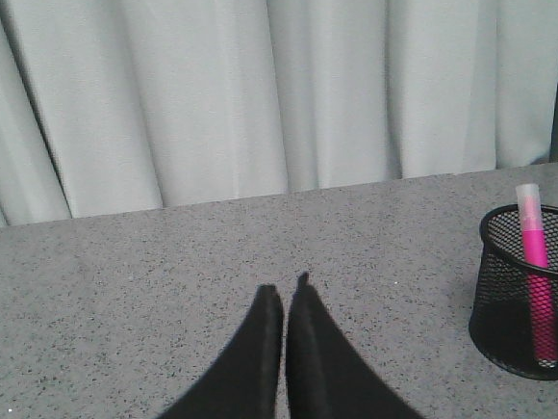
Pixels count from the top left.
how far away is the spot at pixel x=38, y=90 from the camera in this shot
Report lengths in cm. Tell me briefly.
49.5 cm.

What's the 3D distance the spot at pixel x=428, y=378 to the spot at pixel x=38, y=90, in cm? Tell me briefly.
Around 45.8 cm.

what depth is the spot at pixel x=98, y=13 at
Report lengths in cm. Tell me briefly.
Approximately 47.2 cm.

